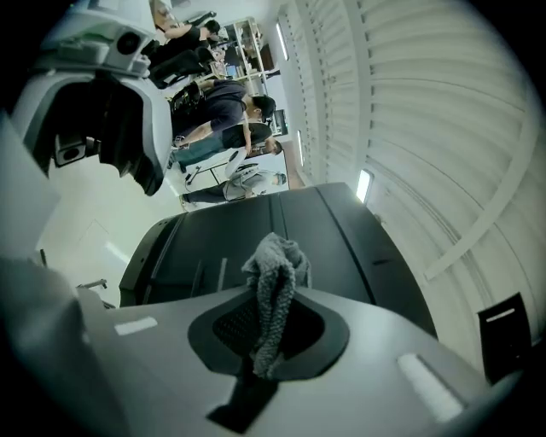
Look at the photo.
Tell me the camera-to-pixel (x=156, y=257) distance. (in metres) 0.274
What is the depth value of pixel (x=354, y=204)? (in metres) 0.316
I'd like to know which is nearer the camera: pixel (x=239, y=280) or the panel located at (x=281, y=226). pixel (x=239, y=280)
